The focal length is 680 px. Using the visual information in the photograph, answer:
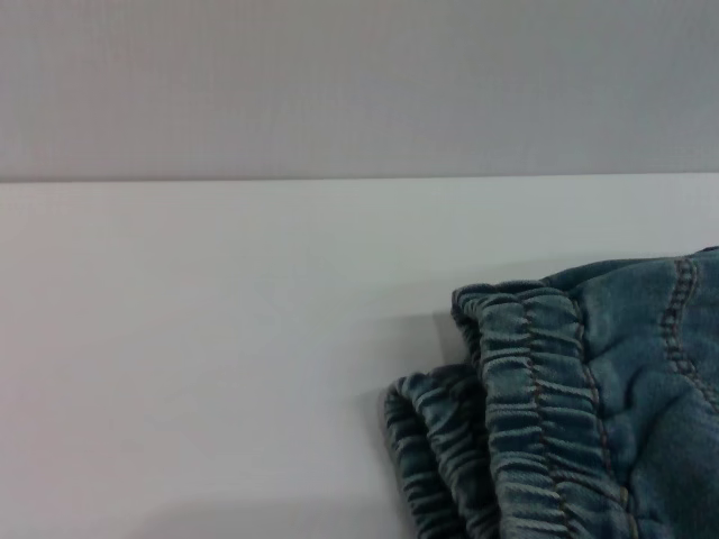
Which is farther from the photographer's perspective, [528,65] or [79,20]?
[528,65]

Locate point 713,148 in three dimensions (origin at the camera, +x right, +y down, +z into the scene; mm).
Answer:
(209, -72, 400)

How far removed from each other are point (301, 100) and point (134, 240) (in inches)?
3.85

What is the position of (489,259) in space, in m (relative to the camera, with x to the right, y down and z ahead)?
(0.063, -0.006, 0.314)

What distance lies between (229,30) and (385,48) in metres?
0.068

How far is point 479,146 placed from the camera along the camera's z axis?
357 millimetres

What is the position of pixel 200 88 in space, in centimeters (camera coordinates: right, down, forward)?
(-6.5, -8.0, 29.7)

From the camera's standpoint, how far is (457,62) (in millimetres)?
318

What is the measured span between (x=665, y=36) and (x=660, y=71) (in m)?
0.020

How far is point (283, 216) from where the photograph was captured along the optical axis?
31.3 centimetres

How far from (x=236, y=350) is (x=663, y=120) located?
26.7cm

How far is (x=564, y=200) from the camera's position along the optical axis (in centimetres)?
36.5

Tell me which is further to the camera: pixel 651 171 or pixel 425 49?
pixel 651 171

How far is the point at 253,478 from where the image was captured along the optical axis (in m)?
0.229

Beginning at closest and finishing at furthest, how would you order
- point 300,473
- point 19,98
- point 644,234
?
point 300,473, point 19,98, point 644,234

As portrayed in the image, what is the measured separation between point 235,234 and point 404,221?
0.081 m

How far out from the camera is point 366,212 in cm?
32.5

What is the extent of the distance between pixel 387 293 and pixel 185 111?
0.120m

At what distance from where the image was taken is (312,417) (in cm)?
24.8

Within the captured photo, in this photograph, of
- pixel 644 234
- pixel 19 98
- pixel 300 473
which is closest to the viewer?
pixel 300 473

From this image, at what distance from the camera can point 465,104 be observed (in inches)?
13.23

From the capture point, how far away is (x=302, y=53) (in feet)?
0.971
